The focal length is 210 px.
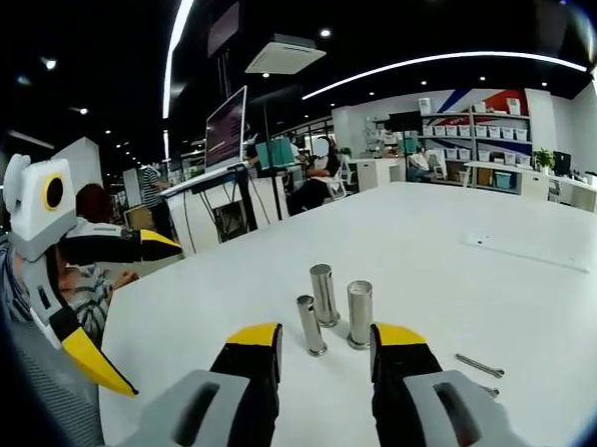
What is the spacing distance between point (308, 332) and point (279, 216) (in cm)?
174.2

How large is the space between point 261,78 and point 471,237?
4.42 m

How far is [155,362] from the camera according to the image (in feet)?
0.51

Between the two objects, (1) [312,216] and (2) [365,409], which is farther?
(1) [312,216]

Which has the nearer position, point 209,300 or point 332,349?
point 332,349

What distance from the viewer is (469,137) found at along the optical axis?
3.15 m

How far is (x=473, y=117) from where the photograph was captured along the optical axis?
116.03 inches

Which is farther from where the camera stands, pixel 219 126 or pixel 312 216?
pixel 219 126

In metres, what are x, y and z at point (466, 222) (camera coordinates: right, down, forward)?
(0.375, -0.006, 0.367)

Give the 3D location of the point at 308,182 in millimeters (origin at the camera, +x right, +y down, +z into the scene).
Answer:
(106, -470, 2392)

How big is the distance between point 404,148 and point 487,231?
3.47 meters

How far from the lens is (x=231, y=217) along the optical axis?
2539 mm

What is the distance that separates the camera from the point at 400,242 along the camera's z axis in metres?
0.34

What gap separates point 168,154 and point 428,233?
542.5 cm

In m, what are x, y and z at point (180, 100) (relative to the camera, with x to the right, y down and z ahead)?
(-2.321, -2.385, 3.122)

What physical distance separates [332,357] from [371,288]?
74mm

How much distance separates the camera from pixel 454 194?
0.61 meters

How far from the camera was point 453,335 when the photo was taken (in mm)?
137

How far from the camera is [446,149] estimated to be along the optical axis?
146.35 inches

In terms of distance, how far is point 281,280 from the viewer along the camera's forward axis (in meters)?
0.30

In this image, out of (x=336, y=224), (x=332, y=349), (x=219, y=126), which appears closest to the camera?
(x=332, y=349)

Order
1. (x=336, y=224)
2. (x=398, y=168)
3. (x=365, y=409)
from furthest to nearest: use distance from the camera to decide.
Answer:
1. (x=398, y=168)
2. (x=336, y=224)
3. (x=365, y=409)

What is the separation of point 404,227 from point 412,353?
0.39 meters
